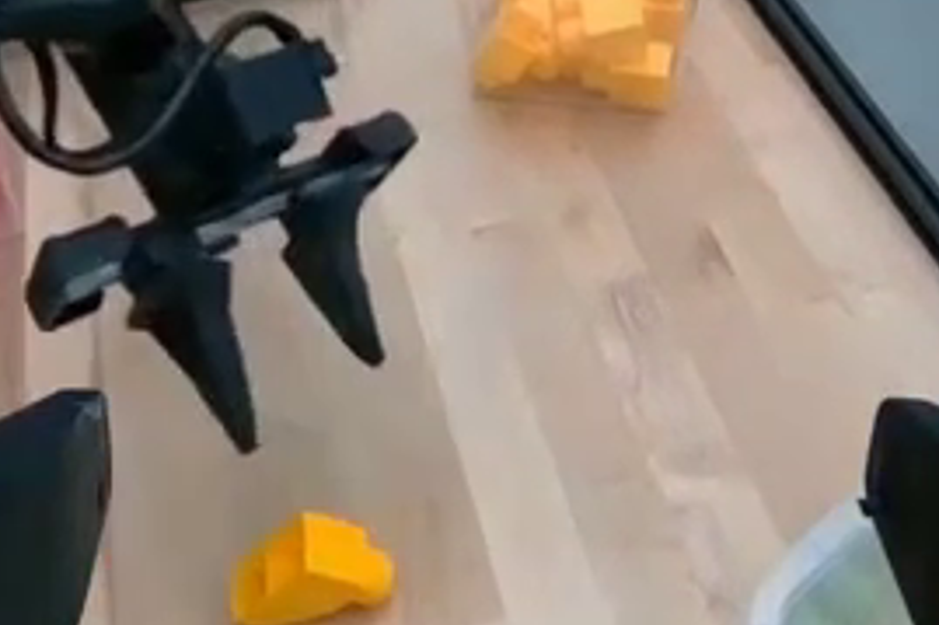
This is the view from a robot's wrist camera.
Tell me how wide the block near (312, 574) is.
2.0 inches

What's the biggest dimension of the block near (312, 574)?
3.1 inches

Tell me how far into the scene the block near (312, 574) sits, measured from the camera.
20.2 inches

